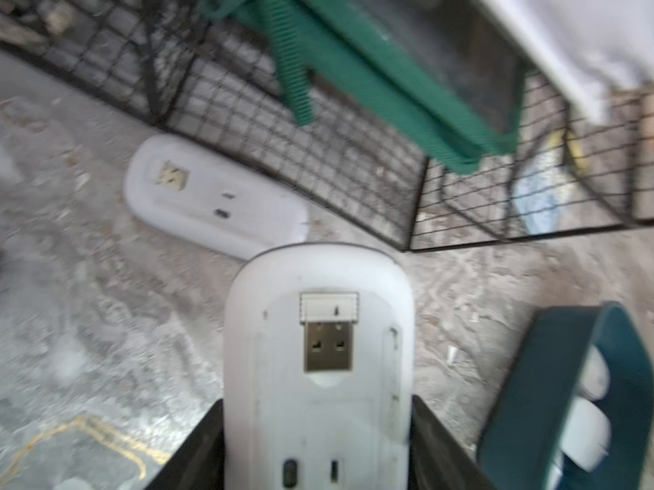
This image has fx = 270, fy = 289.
(1) If I'm looking through this camera, how far away is the spot at column 486, row 319?
Solution: about 30 cm
(2) The spot at column 261, row 304 or the spot at column 68, row 197: which one is nearer the camera?
Solution: the spot at column 261, row 304
(3) How far is it from the spot at column 261, row 304 over to the spot at column 90, row 75?
Solution: about 19 cm
